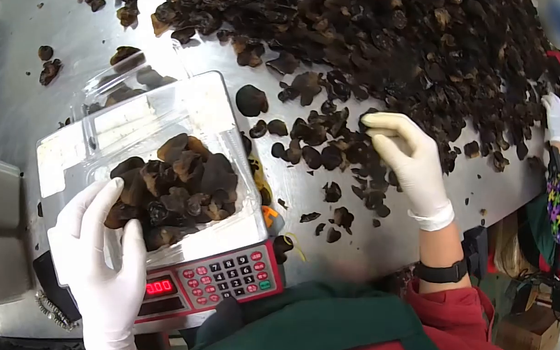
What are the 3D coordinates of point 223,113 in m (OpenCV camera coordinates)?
(-0.066, -0.074, 0.327)

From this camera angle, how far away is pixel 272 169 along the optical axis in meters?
0.430

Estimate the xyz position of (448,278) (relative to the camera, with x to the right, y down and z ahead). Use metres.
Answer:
(0.226, 0.127, 0.303)

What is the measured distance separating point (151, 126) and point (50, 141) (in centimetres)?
16.7

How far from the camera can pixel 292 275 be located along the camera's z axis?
418 mm

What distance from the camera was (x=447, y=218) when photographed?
0.968 ft

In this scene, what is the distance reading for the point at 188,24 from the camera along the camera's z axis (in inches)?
17.29

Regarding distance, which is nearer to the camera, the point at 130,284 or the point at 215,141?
the point at 130,284

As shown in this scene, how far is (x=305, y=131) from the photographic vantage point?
1.416 ft

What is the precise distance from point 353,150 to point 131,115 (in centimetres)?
33.3

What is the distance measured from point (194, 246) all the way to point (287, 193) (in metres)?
0.176

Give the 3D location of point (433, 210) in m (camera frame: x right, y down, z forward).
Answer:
(0.182, 0.037, 0.296)

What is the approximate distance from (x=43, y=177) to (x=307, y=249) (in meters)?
0.410

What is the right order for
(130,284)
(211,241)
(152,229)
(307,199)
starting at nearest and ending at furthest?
(130,284) < (152,229) < (211,241) < (307,199)

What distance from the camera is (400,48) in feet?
1.447

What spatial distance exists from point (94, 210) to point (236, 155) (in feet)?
0.561

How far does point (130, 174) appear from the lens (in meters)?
0.264

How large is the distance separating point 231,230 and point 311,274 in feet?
0.607

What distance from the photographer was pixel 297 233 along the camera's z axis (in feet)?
1.384

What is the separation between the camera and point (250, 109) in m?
0.442

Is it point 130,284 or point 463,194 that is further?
point 463,194

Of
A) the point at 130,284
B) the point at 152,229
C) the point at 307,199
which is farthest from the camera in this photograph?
the point at 307,199
